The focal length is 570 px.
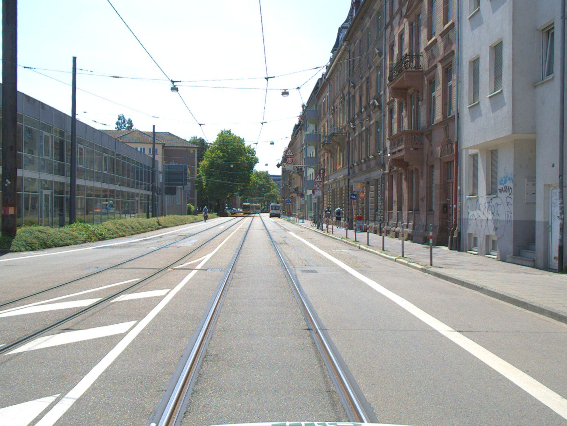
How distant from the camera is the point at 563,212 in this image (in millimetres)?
13848

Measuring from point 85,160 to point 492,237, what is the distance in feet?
102

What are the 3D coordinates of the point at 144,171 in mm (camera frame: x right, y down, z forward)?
(-15295, -4367, 62892)

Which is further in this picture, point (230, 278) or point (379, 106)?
point (379, 106)

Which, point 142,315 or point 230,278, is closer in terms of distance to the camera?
point 142,315

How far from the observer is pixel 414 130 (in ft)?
85.1

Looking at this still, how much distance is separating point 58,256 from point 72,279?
24.2 feet

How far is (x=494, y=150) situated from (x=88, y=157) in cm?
3232

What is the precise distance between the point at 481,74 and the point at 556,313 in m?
10.7

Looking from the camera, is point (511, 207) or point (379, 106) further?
point (379, 106)

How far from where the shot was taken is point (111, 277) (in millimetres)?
12583

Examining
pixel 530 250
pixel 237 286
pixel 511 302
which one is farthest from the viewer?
pixel 530 250

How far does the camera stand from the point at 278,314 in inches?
330

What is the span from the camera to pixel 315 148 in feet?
246

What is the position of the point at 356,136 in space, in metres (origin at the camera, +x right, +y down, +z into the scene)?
(5.53, -5.50, 43.35)

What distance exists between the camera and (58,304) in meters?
9.03

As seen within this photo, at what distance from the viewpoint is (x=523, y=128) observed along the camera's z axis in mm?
15466

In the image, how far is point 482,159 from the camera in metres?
19.1

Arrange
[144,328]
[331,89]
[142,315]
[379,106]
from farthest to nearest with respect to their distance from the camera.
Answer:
[331,89], [379,106], [142,315], [144,328]

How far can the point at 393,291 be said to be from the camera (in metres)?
11.3

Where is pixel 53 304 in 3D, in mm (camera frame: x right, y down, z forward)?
(-3589, 1362, 8960)

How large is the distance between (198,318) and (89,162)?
123 feet

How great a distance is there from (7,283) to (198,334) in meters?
6.25
